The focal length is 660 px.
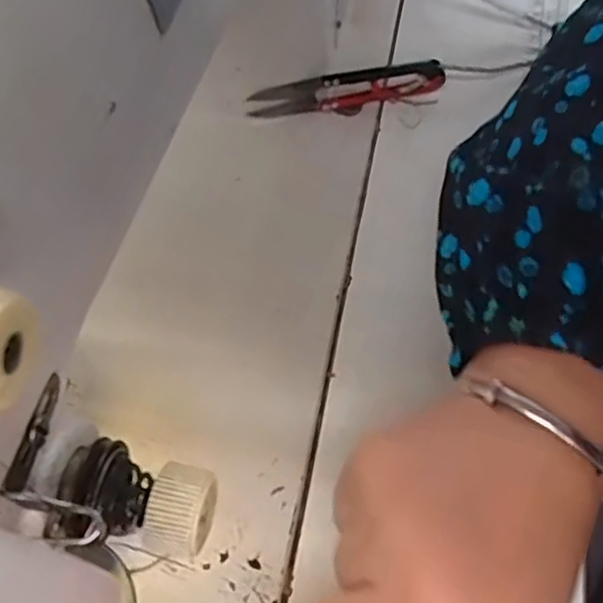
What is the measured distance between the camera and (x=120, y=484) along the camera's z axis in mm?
155

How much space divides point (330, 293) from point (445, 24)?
0.654 feet

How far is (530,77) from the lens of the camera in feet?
1.02

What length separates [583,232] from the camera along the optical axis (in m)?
0.23

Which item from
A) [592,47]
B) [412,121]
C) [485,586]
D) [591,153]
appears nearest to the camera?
[485,586]

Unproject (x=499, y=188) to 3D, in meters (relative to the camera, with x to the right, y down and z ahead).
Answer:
(0.075, -0.043, 0.253)

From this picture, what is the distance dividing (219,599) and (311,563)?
0.04 meters

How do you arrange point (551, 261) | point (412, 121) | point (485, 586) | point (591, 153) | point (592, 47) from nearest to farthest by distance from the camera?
point (485, 586), point (551, 261), point (591, 153), point (592, 47), point (412, 121)

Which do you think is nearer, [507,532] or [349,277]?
[507,532]

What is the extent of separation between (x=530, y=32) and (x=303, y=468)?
11.33 inches

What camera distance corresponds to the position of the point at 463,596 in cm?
18.5

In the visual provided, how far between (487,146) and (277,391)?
15.4 centimetres

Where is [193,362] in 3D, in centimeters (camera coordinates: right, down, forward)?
(-5.0, 2.8, 30.6)

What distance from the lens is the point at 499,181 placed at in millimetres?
255

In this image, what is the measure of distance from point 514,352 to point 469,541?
6.9 centimetres

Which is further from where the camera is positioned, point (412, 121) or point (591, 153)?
point (412, 121)

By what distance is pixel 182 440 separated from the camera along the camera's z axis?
28.4cm

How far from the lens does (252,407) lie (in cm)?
29.5

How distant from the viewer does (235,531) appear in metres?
0.27

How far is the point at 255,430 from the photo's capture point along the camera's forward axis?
0.29 meters

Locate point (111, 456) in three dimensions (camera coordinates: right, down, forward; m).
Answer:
(-0.044, 0.036, 0.154)

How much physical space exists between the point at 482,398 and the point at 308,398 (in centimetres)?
9.1

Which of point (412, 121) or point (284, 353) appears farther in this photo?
point (412, 121)
